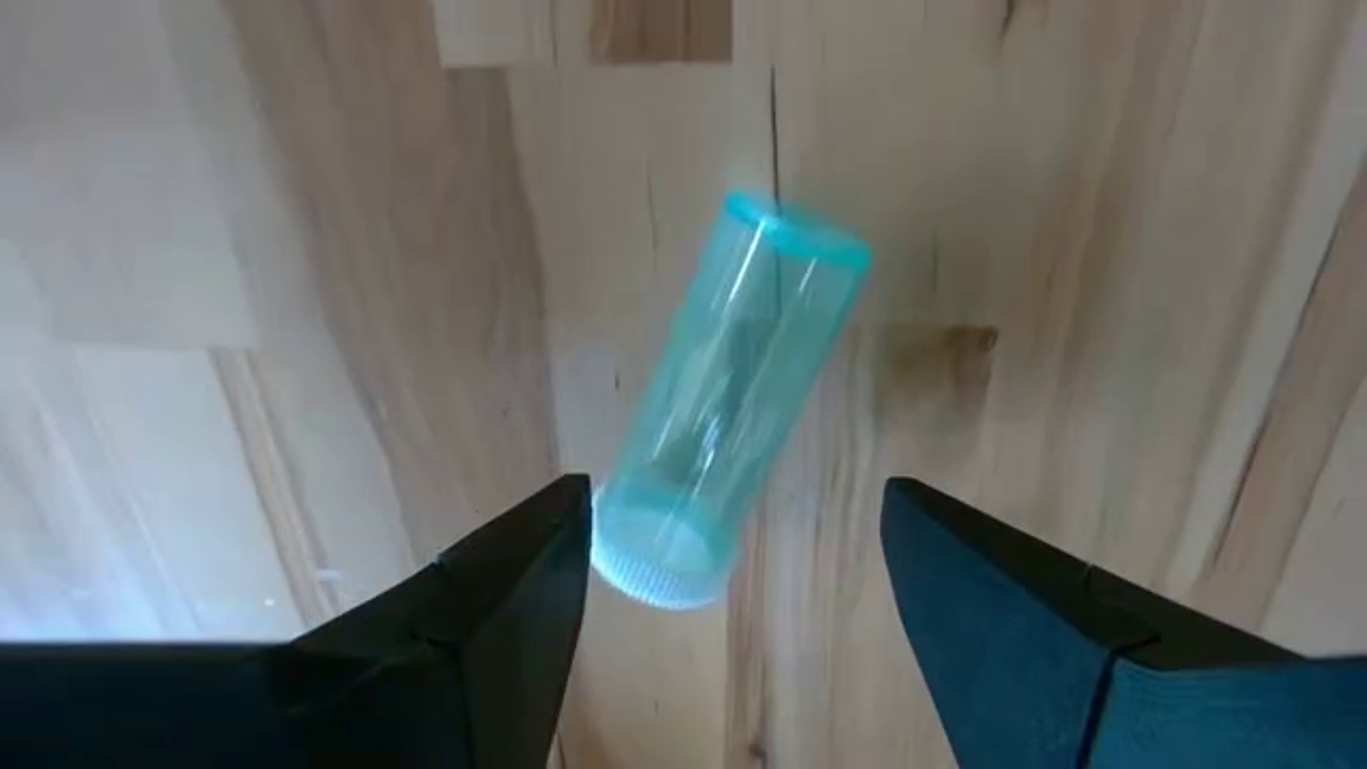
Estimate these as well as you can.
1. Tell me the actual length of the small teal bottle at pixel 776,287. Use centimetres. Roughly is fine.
7 cm
